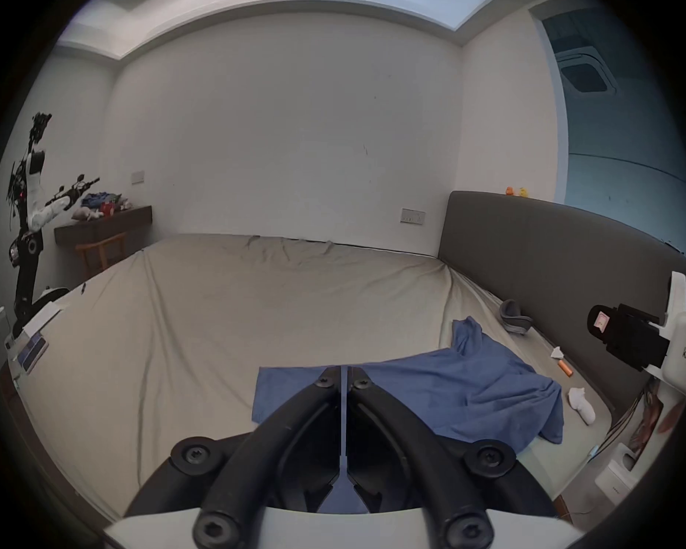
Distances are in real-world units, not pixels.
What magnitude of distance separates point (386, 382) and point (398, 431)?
374 mm

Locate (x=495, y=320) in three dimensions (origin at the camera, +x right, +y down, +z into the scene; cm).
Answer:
(58.7, 17.4, 65.7)

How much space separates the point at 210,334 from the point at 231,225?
1.085m

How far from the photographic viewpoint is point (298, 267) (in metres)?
0.918

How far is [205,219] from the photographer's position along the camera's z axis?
1.266 metres

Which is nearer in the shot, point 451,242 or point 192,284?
point 192,284

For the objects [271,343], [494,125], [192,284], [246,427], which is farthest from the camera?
[494,125]

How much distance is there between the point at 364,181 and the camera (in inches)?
49.97

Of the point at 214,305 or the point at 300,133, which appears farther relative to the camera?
the point at 300,133

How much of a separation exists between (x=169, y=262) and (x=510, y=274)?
62.24 inches

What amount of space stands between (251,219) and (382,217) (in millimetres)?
881

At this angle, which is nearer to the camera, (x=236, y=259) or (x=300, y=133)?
(x=236, y=259)

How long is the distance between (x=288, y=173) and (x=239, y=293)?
909mm

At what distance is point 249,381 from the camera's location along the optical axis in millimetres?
346

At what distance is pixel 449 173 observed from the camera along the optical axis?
4.141ft

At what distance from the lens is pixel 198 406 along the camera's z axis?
0.261 metres

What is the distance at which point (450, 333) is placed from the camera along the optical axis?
0.573m

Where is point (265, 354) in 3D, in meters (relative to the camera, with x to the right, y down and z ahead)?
(-0.172, 0.176, 0.421)

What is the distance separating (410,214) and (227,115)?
144.9cm

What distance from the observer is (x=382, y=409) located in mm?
67

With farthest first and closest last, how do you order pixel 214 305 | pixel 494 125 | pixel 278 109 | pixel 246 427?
pixel 278 109, pixel 494 125, pixel 214 305, pixel 246 427

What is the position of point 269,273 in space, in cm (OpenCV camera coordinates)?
(-29.9, -0.4, 81.9)

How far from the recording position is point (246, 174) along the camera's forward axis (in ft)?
3.899
